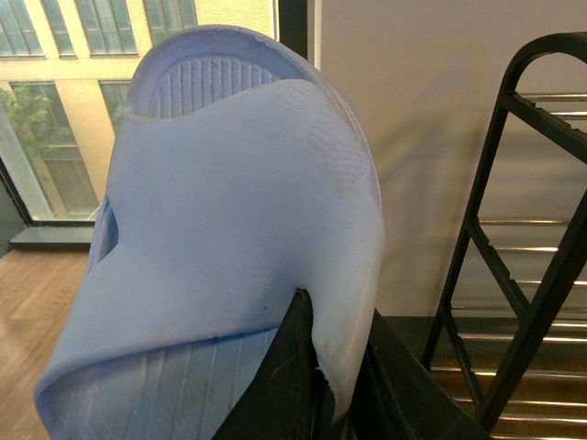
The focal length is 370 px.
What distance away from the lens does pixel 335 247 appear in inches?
3.14

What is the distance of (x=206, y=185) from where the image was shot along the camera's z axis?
10.9 cm

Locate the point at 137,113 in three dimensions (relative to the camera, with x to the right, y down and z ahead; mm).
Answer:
(-59, -42, 139)

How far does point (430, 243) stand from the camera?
1.727 feet

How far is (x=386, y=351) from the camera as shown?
0.225 feet

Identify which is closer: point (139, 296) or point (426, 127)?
point (139, 296)

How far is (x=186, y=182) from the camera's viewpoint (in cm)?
11.2

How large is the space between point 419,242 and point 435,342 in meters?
0.183

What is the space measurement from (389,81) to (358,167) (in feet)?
1.207

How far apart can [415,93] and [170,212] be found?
14.92 inches

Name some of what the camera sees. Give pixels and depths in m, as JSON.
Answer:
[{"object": "pale blue slide", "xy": [230, 211], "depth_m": 0.105}]

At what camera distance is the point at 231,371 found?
10.5 centimetres

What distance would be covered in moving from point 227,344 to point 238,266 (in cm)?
2.4

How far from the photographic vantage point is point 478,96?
0.412 meters

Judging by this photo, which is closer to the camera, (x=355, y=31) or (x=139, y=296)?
(x=139, y=296)

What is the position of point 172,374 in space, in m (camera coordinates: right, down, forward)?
(-0.036, 0.046, 0.111)

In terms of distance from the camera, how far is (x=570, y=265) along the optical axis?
291 millimetres

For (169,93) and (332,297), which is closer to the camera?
(332,297)
